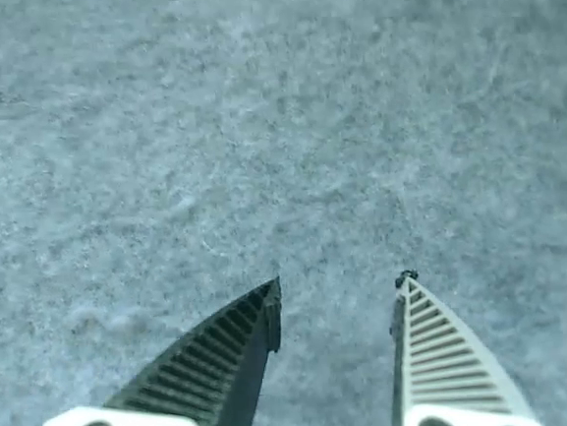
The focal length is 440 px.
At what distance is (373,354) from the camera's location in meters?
0.14

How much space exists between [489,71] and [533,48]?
0.02 meters

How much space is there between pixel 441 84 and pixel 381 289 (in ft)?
0.24

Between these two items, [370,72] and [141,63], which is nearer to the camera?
[370,72]

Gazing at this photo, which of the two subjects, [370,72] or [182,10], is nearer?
[370,72]

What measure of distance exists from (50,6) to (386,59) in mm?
151

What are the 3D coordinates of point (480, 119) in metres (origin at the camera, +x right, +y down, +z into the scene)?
(0.065, -0.031, 0.146)

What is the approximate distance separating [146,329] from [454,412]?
0.362 ft

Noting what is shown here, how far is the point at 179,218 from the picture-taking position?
0.526 feet

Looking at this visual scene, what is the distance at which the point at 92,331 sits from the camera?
0.519 feet

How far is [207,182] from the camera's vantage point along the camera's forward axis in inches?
6.36

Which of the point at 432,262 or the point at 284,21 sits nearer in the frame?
the point at 432,262

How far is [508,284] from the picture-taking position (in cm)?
13.2

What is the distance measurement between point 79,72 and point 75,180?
0.05 metres

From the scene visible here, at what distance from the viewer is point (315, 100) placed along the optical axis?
16.1cm

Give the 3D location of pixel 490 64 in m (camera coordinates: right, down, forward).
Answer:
(0.070, -0.050, 0.150)

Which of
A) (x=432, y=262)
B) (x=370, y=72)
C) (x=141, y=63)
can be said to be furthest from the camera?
(x=141, y=63)

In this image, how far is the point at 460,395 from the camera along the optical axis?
0.267 feet

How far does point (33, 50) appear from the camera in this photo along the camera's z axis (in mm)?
196

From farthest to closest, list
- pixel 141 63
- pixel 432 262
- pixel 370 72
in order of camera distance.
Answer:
pixel 141 63 → pixel 370 72 → pixel 432 262

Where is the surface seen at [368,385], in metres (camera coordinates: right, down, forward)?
(0.026, 0.052, 0.134)

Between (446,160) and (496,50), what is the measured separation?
1.68 inches

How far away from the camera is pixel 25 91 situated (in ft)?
0.63
